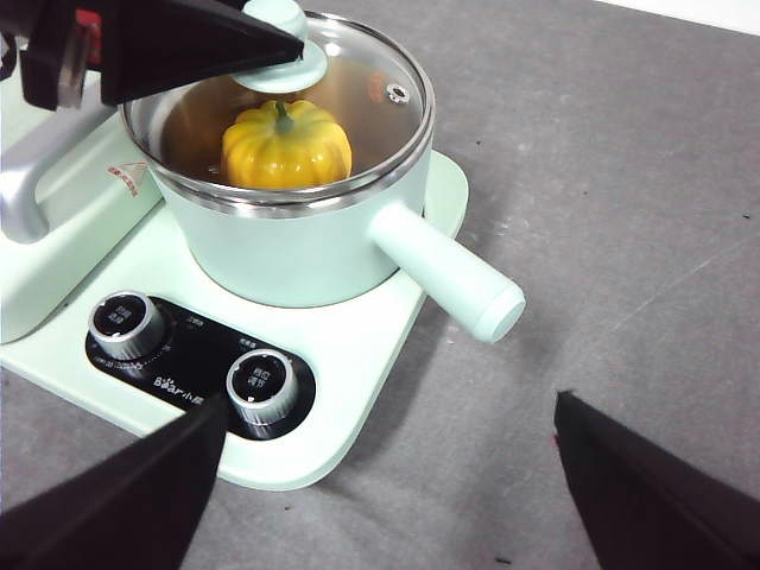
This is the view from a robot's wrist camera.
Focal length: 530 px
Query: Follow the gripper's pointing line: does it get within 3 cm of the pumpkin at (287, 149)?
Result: no
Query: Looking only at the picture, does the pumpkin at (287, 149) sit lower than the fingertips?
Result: no
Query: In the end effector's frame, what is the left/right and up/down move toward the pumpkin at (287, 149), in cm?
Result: 6 cm left, then 3 cm up
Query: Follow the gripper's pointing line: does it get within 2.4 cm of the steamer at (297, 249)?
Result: no
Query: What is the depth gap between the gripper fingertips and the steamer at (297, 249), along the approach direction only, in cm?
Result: 15 cm
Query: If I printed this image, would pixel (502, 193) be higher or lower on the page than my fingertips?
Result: higher
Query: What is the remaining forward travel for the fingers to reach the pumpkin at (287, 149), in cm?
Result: 22 cm
